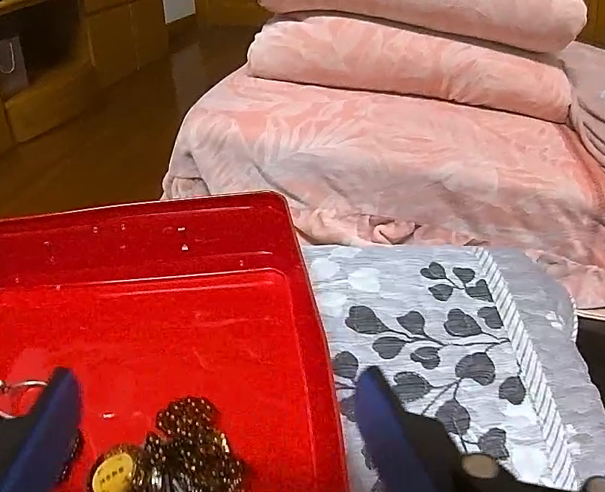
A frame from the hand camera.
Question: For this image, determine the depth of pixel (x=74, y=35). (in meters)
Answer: ~1.836 meters

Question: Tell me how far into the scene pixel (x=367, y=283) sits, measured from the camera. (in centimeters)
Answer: ~33.4 centimeters

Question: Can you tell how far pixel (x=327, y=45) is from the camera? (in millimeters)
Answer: ~770 millimeters

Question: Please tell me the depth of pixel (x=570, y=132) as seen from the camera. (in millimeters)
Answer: ~736 millimeters

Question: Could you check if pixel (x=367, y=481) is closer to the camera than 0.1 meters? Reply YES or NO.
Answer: NO

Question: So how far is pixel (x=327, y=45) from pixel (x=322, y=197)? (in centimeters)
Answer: ~29.1 centimeters

